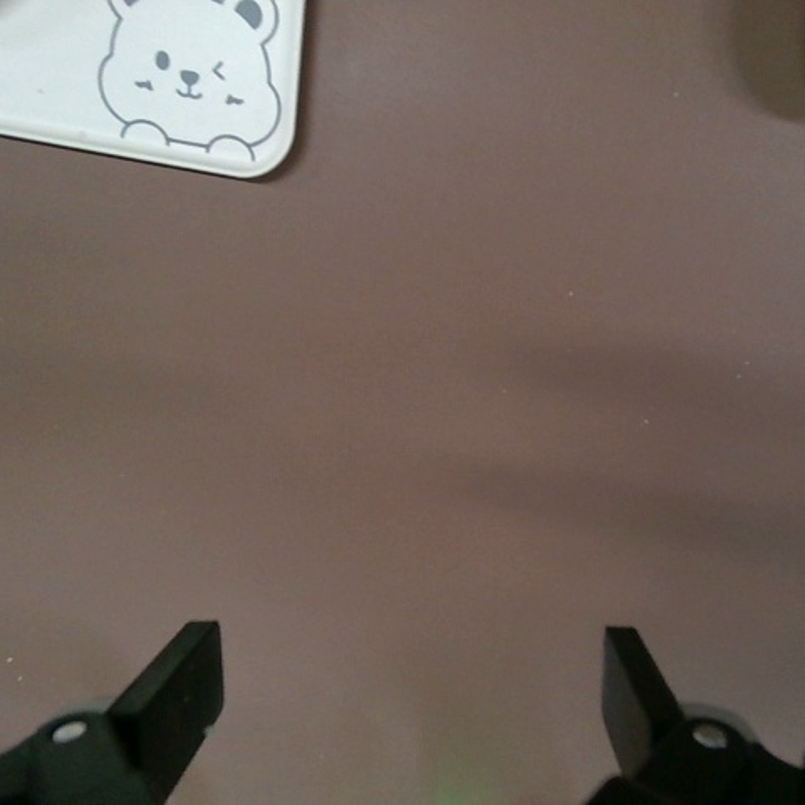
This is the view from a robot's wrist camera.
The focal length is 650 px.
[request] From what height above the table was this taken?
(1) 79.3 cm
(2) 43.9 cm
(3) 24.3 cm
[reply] (2)
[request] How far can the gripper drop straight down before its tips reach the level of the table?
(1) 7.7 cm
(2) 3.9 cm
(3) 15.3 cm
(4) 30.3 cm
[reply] (4)
